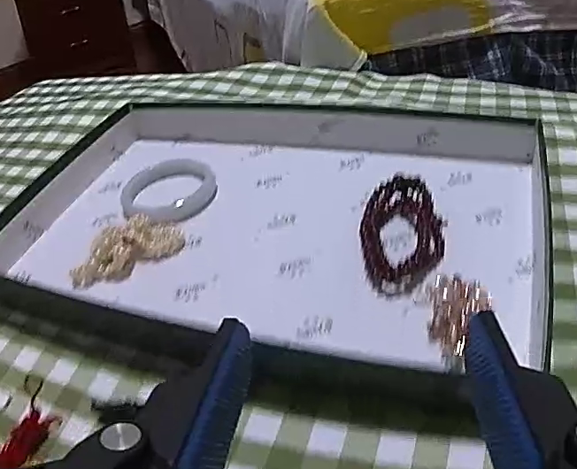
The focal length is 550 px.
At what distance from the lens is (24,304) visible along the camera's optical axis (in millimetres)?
290

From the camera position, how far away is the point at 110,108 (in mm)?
515

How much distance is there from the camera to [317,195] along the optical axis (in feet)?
1.158

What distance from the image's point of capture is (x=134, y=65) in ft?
7.164

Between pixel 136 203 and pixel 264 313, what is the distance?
0.151m

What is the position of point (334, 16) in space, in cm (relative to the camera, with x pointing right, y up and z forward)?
(4.6, 23.1, 54.3)

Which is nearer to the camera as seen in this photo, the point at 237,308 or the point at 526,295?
the point at 526,295

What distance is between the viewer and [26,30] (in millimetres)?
1935

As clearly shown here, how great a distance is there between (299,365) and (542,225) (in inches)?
5.72

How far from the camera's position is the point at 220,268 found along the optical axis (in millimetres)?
310

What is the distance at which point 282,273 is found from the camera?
30.1 centimetres

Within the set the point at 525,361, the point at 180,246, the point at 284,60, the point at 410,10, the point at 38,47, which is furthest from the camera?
the point at 38,47

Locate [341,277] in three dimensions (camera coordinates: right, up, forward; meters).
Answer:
(0.028, -0.023, 0.290)

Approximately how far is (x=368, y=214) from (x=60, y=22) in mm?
2107

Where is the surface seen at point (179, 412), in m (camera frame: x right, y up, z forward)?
(-0.019, -0.030, 0.087)

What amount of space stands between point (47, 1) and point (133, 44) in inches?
21.58

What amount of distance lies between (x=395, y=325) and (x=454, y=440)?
0.069m

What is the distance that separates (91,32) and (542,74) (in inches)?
76.02

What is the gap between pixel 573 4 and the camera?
0.618 meters

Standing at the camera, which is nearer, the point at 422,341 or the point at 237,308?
the point at 422,341

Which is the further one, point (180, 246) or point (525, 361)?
point (180, 246)

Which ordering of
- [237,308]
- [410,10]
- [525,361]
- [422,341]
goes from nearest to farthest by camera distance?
[525,361], [422,341], [237,308], [410,10]

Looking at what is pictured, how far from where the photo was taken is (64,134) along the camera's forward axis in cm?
49.6
